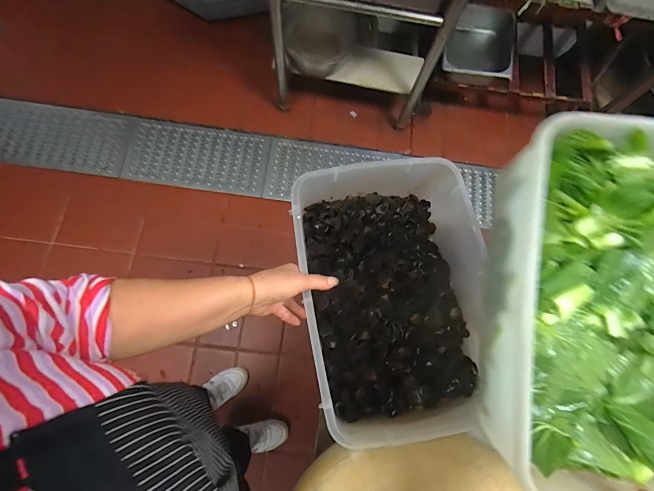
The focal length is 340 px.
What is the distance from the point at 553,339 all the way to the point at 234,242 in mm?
1237

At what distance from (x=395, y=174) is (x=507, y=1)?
91.0 cm

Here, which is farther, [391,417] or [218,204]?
[218,204]

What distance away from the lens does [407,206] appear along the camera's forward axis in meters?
0.591

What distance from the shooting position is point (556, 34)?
1.540m

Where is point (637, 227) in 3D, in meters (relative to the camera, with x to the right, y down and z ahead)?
(0.281, -0.017, 0.312)

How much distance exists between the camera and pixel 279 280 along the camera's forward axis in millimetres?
407

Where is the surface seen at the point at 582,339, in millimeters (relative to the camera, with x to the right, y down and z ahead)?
(241, 88, 324)

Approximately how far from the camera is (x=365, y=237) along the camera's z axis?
0.565m

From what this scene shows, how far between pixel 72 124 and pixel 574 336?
1.709m

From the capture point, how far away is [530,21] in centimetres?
151.7

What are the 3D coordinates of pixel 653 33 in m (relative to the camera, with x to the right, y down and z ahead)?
(1.104, -0.717, 1.165)

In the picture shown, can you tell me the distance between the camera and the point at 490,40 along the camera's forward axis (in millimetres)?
1393

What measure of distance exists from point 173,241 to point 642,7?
1.742 meters

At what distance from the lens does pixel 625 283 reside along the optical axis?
0.328m

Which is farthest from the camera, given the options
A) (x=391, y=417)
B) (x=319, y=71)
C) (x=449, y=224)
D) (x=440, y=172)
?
(x=319, y=71)

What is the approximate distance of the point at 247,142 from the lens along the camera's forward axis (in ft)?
4.615

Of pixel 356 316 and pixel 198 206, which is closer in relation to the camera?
pixel 356 316

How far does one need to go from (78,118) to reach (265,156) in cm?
75.3

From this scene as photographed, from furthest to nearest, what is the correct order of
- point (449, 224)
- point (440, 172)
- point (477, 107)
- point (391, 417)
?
point (477, 107) → point (449, 224) → point (440, 172) → point (391, 417)

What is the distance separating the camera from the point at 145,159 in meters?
1.360

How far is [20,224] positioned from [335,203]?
55.13 inches

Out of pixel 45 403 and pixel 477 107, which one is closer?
pixel 45 403
